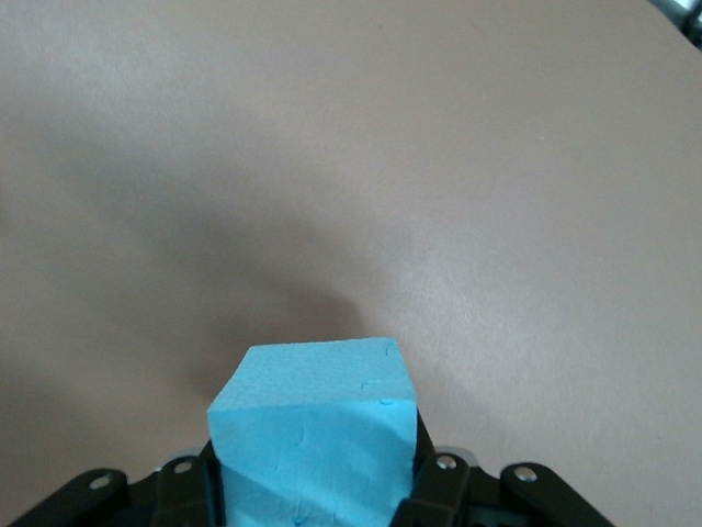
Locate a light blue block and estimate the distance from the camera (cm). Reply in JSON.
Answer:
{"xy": [317, 429], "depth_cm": 11.9}

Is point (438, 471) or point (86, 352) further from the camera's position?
point (86, 352)

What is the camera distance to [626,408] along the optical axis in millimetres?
234

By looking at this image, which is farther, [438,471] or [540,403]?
[540,403]

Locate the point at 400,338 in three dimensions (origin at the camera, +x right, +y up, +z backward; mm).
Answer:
(26, -40, -232)

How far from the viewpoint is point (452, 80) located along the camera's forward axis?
0.231 m

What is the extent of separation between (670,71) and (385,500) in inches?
10.38

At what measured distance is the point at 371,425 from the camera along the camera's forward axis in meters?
0.119

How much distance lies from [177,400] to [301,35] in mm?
211

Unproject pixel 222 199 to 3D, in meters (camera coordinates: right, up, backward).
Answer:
(-0.072, 0.036, -0.231)

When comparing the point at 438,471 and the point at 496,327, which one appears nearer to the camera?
the point at 438,471

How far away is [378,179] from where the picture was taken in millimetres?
231

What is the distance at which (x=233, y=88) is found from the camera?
23.0cm

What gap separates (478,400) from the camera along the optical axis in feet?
0.765

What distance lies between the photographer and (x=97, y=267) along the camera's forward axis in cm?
23.1

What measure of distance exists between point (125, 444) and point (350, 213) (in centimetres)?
17.7

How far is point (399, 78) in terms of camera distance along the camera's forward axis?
231 mm
